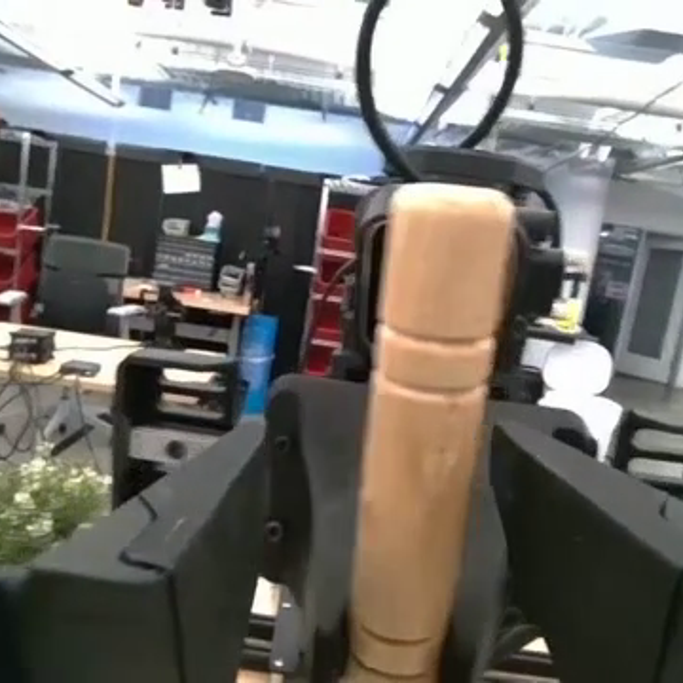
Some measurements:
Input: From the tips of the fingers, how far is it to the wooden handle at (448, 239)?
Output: Roughly 44 millimeters.
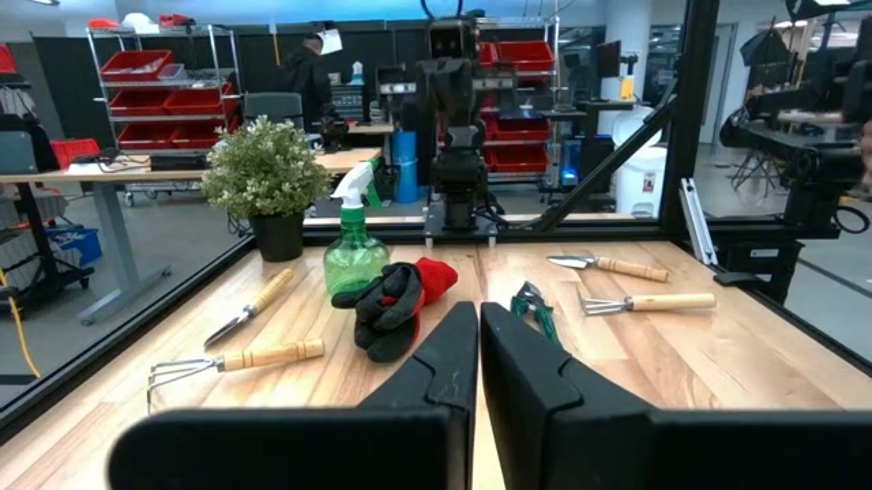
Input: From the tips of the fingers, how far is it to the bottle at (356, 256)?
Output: Roughly 425 millimeters.
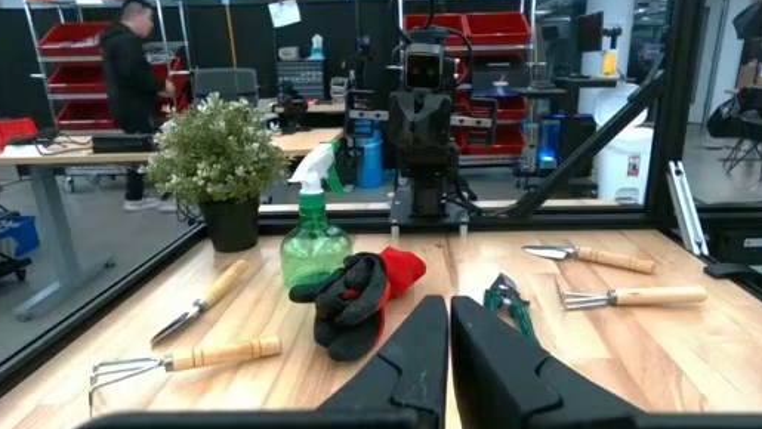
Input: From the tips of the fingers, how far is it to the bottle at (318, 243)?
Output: Roughly 426 millimeters.
